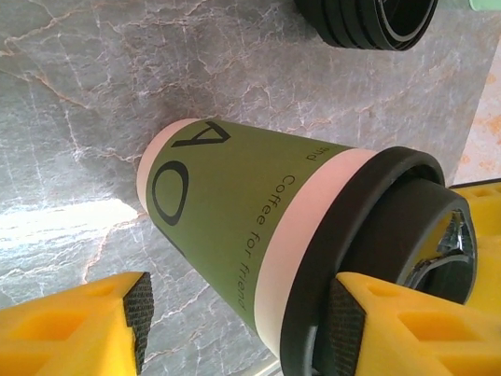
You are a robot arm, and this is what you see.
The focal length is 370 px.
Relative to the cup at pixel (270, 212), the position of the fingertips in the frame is lower.
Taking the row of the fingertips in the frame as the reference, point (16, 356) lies below it.
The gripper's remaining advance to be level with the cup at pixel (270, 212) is 0.022 meters.
